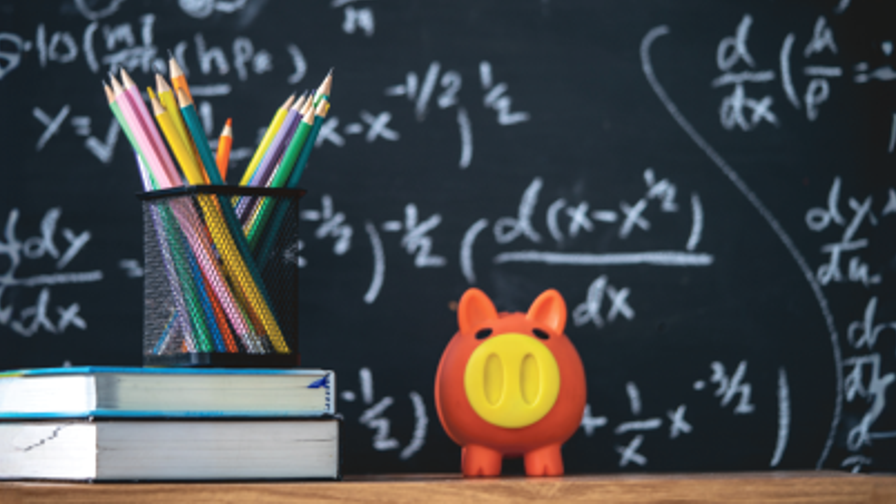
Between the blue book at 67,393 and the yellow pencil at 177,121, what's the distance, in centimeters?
Around 16.6 cm, point to point.
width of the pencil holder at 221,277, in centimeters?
Maybe 8.4 cm.
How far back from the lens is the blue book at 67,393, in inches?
I'd estimate 33.8 in.
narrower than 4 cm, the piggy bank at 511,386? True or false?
false
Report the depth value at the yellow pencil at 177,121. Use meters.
Close to 0.926 m.
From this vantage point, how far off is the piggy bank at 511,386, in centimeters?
About 96.5 cm from the camera.
